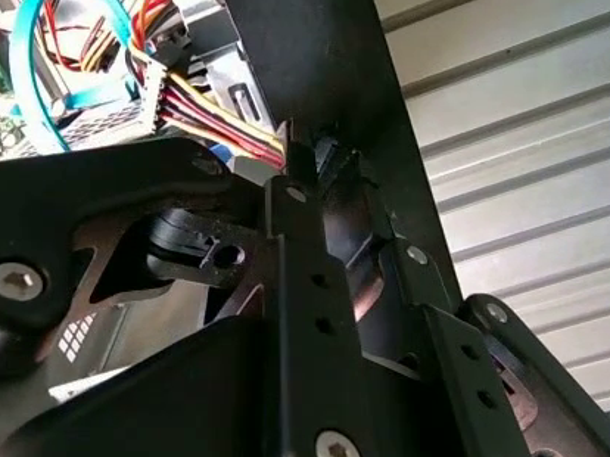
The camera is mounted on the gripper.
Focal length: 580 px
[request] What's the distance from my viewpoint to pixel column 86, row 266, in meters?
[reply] 0.093 m or so.
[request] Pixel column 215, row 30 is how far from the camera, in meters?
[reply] Depth: 0.154 m.
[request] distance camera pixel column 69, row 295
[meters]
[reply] Its depth is about 0.074 m.
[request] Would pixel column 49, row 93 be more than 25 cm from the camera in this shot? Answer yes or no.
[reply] yes
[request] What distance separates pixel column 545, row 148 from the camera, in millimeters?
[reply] 354 mm from the camera.
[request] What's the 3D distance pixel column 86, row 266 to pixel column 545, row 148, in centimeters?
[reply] It's about 32.2 cm.
